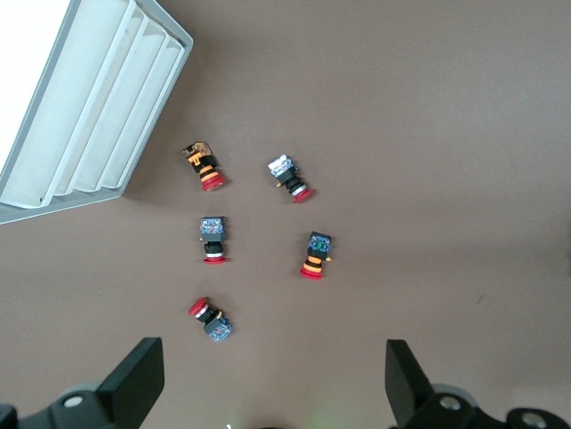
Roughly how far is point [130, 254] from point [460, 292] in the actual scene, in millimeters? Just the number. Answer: 581
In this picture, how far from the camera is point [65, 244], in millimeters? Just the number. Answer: 668
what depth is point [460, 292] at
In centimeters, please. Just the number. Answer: 64.9
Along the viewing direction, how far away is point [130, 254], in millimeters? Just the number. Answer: 666
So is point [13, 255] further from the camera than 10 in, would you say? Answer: yes
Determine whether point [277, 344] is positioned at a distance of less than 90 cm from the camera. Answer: yes
